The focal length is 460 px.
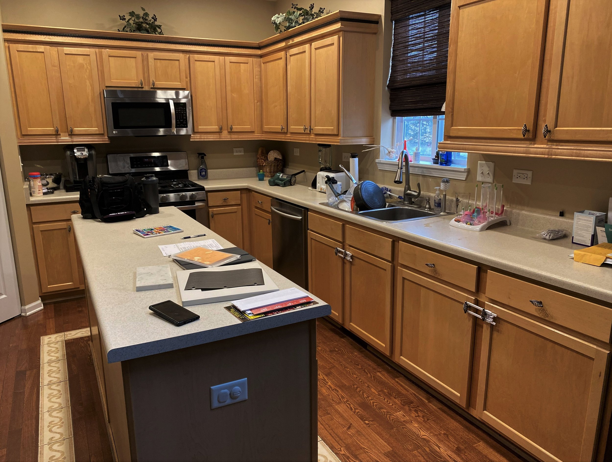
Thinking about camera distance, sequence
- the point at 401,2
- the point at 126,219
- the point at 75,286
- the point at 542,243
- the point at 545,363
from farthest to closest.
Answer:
the point at 75,286, the point at 401,2, the point at 126,219, the point at 542,243, the point at 545,363

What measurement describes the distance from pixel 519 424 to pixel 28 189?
3776mm

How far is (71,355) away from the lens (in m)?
3.09

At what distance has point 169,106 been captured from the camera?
14.2ft

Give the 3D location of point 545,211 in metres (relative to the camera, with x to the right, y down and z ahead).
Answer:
(1.26, -0.10, 2.42)

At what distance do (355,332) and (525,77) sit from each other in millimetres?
1827

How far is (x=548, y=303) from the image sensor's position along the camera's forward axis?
1769 millimetres

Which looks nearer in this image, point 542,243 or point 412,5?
point 542,243

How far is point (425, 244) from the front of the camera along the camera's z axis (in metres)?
2.33

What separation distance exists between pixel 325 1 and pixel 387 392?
10.9ft

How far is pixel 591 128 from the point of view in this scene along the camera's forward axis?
182 centimetres

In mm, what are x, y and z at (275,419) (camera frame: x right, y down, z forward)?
(-101, 626, 1523)

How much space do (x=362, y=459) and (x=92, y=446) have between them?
1.30 meters

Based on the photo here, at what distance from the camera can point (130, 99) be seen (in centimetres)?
416

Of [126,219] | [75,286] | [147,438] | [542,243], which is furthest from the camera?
[75,286]

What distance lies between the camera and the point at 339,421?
2.35m

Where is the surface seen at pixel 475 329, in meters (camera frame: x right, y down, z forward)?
(0.79, 0.46, 2.14)

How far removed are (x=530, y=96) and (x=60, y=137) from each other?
371 cm

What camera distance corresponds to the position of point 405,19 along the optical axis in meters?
3.27

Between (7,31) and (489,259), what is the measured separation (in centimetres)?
404

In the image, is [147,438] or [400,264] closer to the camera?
[147,438]

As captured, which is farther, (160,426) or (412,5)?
(412,5)

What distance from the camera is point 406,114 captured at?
3.38 metres
